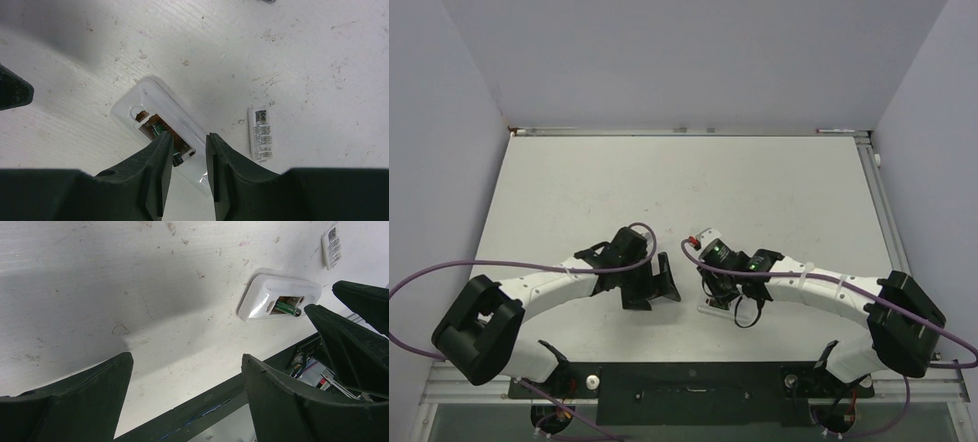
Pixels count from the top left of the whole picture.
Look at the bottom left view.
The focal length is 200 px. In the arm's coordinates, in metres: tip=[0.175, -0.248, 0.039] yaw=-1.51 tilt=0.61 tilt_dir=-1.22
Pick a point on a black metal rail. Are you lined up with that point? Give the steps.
Black metal rail: pixel (201, 407)
Where the gripper would land, going straight down: (167, 333)
Gap right in the picture ≈ 0.044 m
Gap up in the picture ≈ -0.173 m
Picture right, in the arm's axes = (cos(yaw), sin(yaw)) = (cos(-1.51), sin(-1.51)) = (0.061, -0.998)
Picture up, in the arm's axes = (-sin(yaw), cos(yaw)) = (0.998, 0.061)
Move = gap right * picture right + gap up * picture up = 0.044 * (0.061, -0.998) + (-0.173) * (0.998, 0.061) = (-0.170, -0.054) m
Goal = tip + move = (0.175, -0.248) + (-0.170, -0.054) = (0.005, -0.302) m
Distance to move = sqrt((-0.170)^2 + (-0.054)^2) = 0.178 m
Lined up (within 0.02 m)? 0.178 >= 0.02, so no
